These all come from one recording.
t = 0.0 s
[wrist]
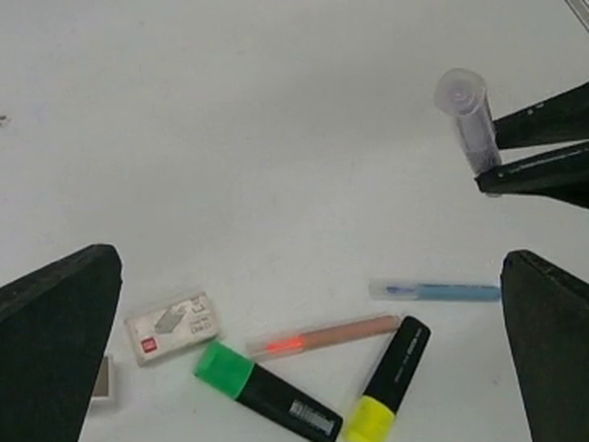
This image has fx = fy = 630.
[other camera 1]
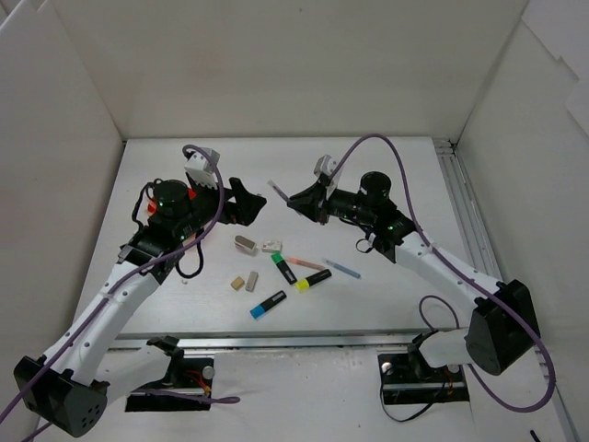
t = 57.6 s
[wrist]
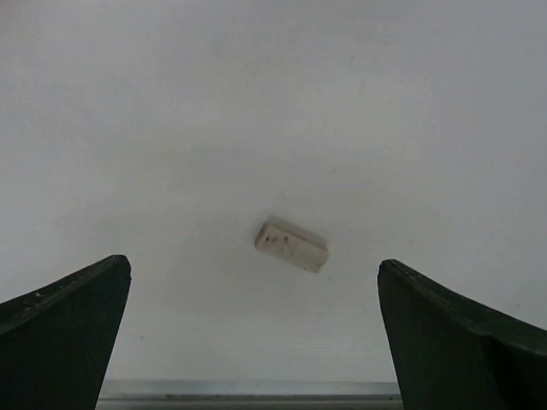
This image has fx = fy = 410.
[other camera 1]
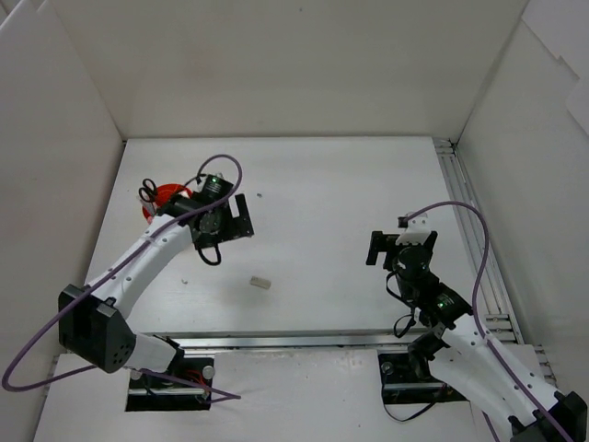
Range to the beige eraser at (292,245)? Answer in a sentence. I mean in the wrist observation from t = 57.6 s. The beige eraser at (292,245) sits about 0.308 metres away.
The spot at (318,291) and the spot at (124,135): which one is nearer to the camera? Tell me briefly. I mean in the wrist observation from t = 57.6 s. Closer: the spot at (124,135)
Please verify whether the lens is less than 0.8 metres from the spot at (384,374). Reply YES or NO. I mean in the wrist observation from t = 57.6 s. YES
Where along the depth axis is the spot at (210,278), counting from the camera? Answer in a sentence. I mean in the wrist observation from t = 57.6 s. It's about 0.306 metres away.
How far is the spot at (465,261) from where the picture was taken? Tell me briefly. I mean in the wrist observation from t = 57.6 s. About 0.349 metres.
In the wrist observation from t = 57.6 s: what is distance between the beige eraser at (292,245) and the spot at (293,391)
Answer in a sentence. It comes to 0.148 metres.
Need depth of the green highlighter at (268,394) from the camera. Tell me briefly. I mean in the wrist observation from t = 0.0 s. 0.420 metres from the camera.
